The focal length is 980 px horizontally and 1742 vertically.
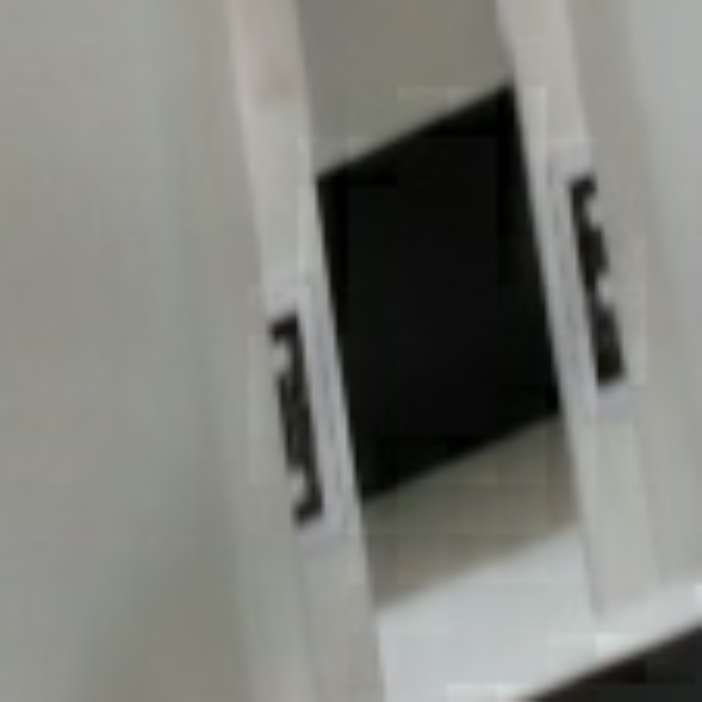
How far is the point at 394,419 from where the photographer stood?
0.220 meters

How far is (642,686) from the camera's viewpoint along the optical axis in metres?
0.234

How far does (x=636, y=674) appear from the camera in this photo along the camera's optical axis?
23.3cm

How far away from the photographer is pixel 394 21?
197mm

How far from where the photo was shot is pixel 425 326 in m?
0.216

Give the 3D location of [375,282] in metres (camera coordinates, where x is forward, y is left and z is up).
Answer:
(0.214, -0.005, 0.008)

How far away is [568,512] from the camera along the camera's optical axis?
0.658 ft

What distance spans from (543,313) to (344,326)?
0.144ft

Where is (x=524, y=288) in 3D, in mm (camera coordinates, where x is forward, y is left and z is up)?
(214, -38, 8)

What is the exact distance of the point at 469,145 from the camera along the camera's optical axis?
0.681ft

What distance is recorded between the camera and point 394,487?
223mm

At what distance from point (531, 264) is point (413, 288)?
0.085 ft

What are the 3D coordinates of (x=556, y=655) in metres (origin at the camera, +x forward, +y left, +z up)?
(0.203, -0.043, -0.036)

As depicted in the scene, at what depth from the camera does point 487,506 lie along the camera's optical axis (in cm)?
21.0
